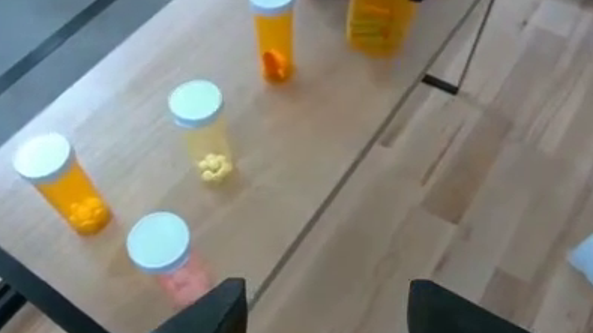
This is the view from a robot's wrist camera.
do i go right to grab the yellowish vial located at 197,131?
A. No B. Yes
A
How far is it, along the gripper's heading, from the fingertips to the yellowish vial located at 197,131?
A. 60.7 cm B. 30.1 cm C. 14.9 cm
C
